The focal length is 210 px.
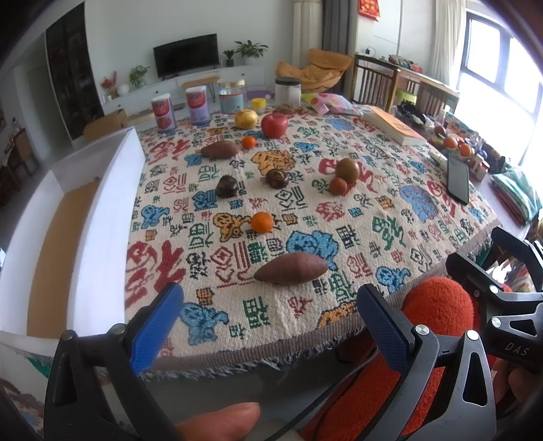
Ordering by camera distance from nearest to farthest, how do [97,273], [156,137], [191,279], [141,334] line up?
[141,334], [97,273], [191,279], [156,137]

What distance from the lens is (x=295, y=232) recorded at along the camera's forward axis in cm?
30.7

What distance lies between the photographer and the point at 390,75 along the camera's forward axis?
4.770 ft

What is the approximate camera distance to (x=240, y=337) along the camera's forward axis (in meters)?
0.21

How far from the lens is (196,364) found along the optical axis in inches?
7.74

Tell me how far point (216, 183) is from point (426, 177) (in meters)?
0.50

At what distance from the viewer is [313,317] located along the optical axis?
0.23 metres

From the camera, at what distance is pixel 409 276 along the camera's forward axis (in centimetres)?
25.1

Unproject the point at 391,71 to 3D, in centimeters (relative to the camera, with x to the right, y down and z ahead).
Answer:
(123.7, -154.8, 142.3)

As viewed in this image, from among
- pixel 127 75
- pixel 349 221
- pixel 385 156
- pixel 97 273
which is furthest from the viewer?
pixel 127 75

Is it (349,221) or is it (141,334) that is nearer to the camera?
(141,334)

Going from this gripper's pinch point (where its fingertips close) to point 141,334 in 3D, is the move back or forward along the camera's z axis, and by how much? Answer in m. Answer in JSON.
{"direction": "back", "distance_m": 0.067}

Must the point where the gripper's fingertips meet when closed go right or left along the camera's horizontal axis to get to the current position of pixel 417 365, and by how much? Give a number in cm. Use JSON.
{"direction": "right", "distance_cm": 5.1}

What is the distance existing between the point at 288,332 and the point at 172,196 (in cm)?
31.0

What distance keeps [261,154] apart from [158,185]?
0.758ft

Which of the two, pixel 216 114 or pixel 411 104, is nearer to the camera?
pixel 216 114

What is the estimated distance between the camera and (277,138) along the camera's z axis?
1.636ft

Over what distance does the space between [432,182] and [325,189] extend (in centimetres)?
30.7

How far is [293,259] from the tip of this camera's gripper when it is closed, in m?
0.11

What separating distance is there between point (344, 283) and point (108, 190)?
37.3cm

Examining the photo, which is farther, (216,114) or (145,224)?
(216,114)

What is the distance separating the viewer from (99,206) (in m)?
0.22

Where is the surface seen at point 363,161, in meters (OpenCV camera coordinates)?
(0.220, -0.147, 0.438)

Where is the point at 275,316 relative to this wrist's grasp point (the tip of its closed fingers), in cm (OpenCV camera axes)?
(0.8, 7.3, 9.8)

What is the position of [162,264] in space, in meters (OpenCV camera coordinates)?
(-0.154, 0.057, 0.273)

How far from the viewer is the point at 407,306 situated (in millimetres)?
221

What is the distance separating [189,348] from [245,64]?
3.14 meters
